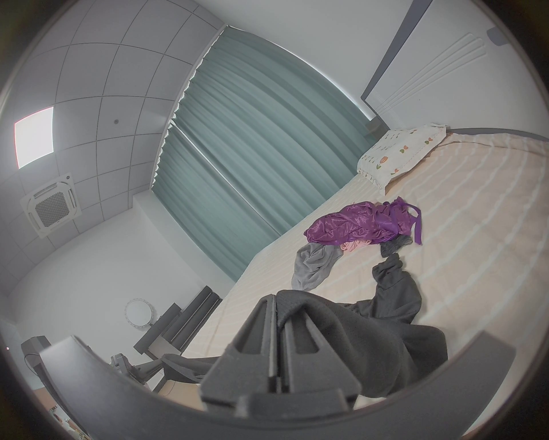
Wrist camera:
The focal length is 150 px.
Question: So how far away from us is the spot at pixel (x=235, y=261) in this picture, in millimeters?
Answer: Its depth is about 2576 millimeters.

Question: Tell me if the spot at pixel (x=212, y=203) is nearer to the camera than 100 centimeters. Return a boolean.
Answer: False

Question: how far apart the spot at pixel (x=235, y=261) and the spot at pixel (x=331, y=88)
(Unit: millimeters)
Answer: ~2823 millimeters

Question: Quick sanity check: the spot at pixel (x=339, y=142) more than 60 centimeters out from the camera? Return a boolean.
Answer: True

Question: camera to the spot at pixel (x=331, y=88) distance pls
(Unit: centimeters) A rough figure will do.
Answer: It's about 114 centimeters away.

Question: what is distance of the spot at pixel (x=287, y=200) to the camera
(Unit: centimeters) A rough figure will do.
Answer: About 178 centimeters.

